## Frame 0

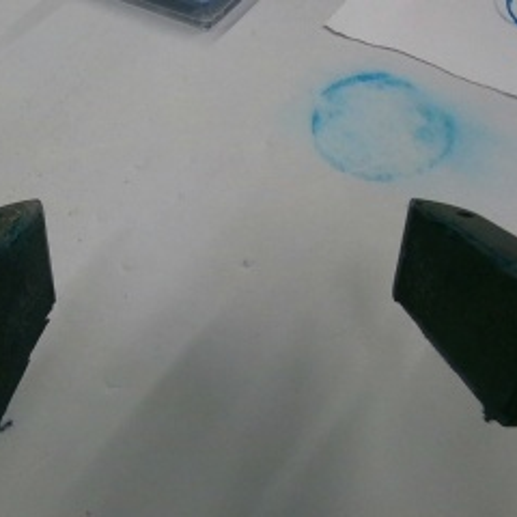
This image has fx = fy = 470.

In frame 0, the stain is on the right.
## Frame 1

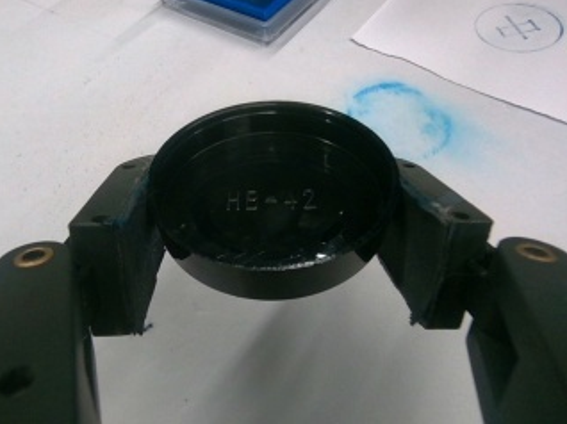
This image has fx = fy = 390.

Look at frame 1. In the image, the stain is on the right.
